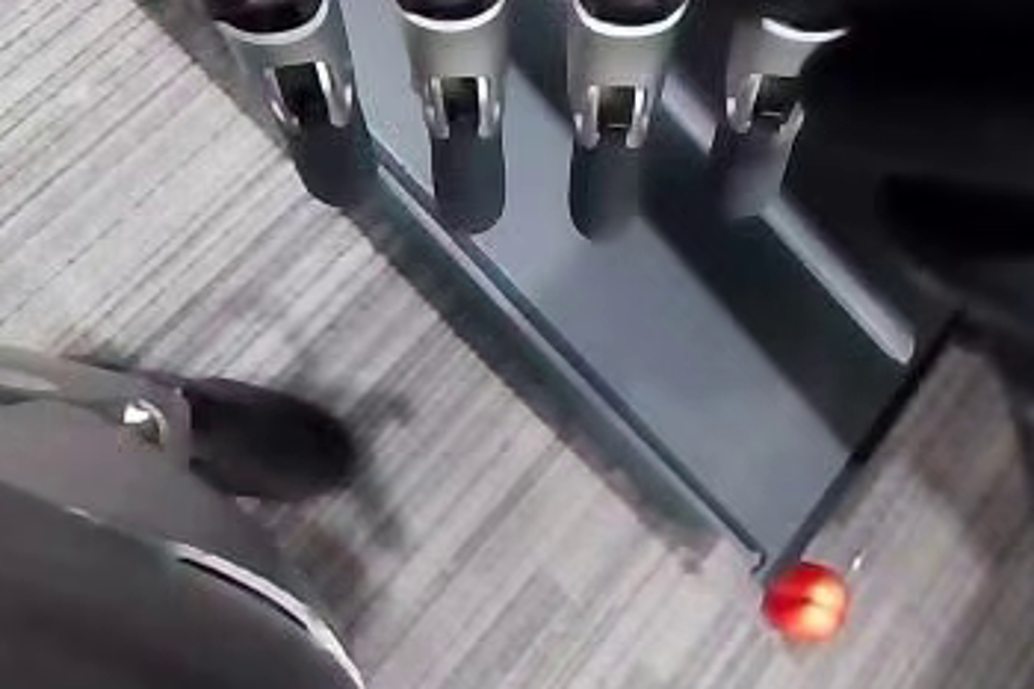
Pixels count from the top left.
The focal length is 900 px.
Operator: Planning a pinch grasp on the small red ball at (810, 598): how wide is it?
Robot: 59 millimetres
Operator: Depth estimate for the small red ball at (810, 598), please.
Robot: 665 millimetres
